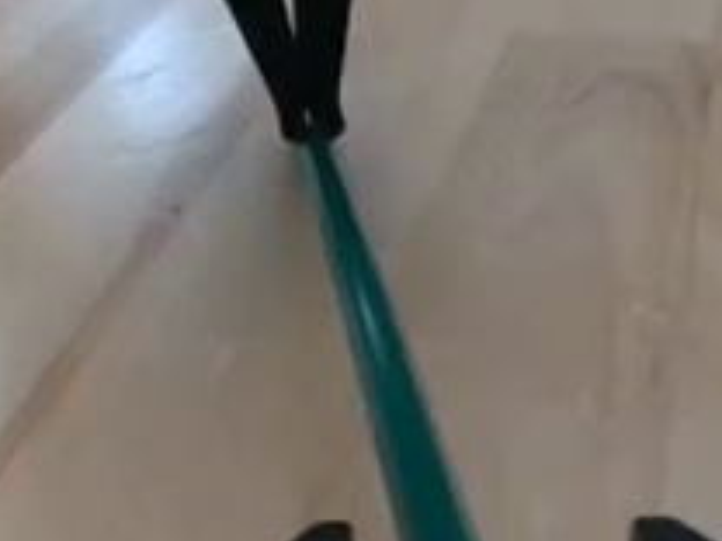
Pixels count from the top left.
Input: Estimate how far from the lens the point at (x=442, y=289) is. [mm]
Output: It's roughly 188 mm from the lens.
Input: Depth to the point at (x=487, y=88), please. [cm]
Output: Maybe 24.4 cm.
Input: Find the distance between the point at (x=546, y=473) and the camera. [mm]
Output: I'd estimate 151 mm.
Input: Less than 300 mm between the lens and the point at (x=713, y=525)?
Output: yes
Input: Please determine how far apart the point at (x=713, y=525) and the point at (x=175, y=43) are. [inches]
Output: Just about 7.4 in.
